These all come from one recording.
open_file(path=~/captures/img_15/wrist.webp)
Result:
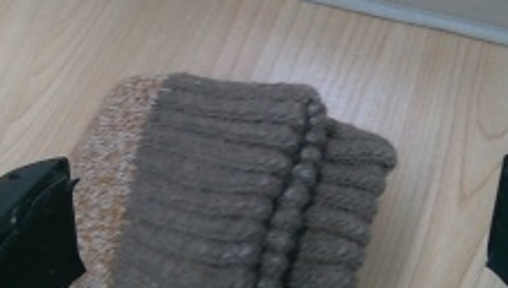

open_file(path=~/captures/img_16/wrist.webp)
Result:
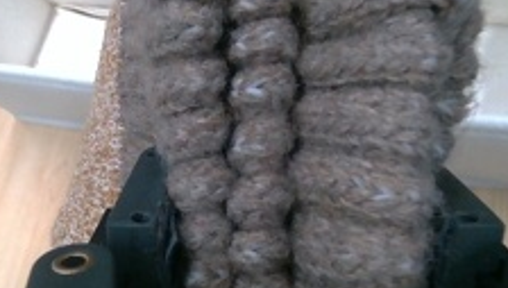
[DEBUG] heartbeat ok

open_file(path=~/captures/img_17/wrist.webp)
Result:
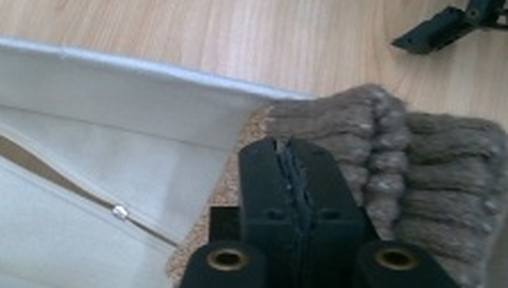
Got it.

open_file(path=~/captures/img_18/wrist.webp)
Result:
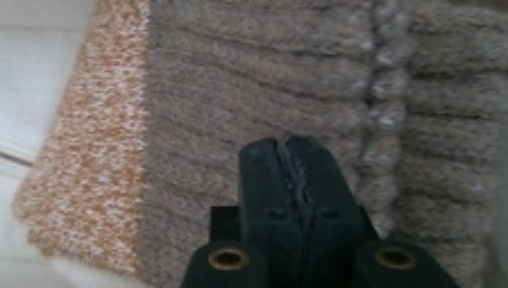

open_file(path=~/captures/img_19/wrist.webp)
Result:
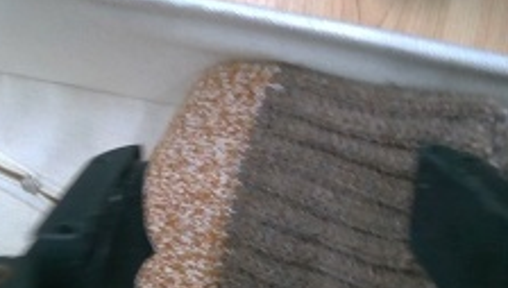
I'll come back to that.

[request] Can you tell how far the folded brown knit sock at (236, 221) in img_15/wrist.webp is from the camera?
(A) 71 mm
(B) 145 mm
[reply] B
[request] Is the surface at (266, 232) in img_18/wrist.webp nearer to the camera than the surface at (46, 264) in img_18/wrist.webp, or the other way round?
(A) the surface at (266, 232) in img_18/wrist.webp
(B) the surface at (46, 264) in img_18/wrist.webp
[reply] A
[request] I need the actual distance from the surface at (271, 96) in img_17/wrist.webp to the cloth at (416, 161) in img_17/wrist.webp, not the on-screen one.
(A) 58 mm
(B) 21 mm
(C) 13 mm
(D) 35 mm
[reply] A
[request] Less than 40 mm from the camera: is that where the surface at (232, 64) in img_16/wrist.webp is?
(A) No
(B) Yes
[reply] A
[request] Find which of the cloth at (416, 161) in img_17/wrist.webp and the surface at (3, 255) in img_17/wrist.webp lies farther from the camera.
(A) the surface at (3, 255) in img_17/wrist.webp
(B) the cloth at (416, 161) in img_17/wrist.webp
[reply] A
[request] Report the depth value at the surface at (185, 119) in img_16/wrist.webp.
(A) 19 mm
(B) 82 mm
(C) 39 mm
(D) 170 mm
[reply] B
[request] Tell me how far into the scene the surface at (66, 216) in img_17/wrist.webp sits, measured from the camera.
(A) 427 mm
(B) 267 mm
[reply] B
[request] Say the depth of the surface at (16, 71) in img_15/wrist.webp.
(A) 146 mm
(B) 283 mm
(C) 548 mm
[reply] B
